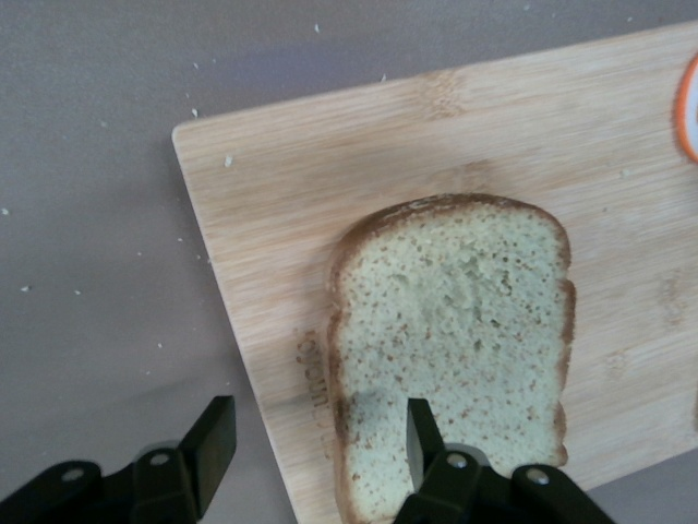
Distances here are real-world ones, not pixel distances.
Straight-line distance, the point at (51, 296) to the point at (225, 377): 3.0 inches.
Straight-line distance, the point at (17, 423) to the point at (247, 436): 3.7 inches.
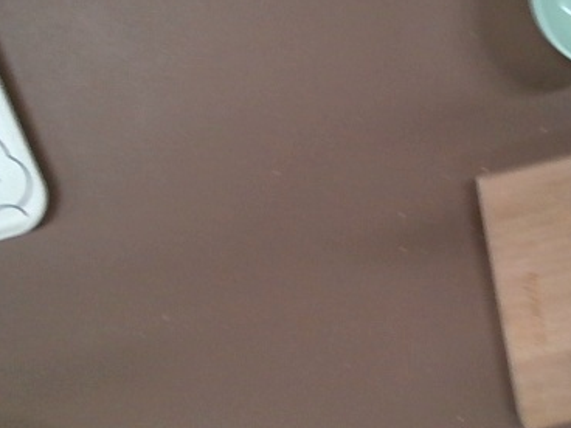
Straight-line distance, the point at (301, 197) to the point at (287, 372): 6.3 inches.
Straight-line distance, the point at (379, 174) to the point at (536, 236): 5.4 inches.
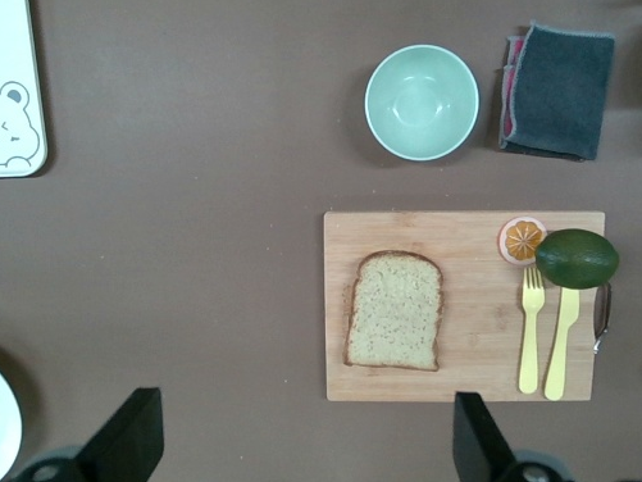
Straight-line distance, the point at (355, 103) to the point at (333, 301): 9.4 inches.
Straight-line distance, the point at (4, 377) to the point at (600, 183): 31.2 inches.
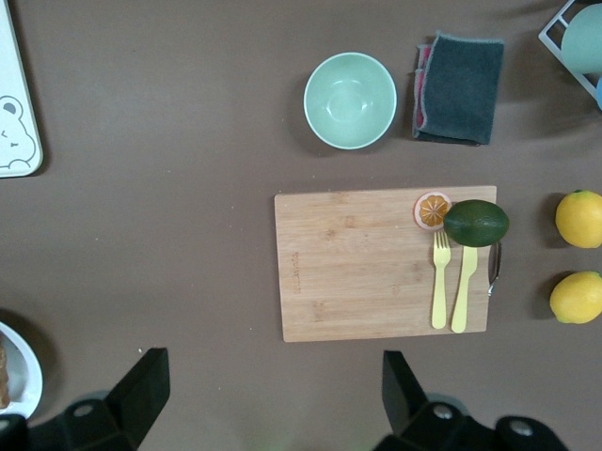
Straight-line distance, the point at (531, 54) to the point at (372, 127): 9.9 inches.
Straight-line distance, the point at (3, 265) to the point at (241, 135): 16.9 inches.
